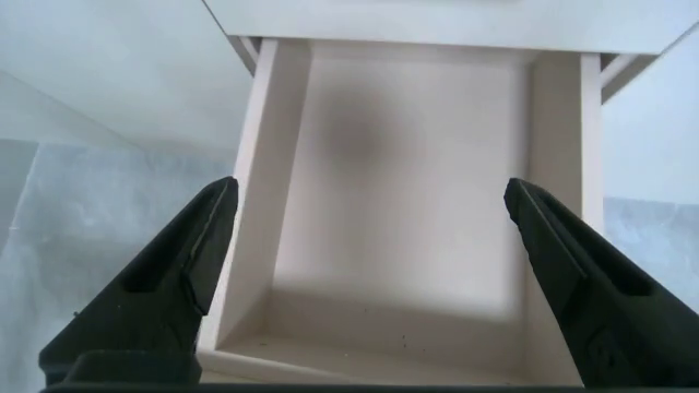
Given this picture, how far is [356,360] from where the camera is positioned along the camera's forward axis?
1.333 feet

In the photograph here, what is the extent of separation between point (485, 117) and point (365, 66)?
0.591ft

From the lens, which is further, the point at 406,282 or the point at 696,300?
the point at 696,300

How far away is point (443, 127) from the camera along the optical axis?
482 millimetres

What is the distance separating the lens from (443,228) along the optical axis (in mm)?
462

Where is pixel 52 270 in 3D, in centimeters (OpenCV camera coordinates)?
(-75.3, 18.9, 91.0)

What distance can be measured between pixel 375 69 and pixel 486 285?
325 mm

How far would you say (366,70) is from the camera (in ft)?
1.660

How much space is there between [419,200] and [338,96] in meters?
0.188

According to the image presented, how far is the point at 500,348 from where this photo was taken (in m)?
0.429

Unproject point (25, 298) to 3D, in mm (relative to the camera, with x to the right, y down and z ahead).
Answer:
(-814, 259, 902)

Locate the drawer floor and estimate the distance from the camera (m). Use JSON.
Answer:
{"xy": [404, 186], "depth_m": 0.481}

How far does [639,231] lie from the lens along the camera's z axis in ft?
2.335

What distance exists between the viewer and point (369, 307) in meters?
0.458

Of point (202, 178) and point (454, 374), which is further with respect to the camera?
point (202, 178)

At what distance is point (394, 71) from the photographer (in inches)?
19.66

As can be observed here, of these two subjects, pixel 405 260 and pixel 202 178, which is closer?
pixel 405 260

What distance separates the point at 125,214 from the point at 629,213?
1161 mm
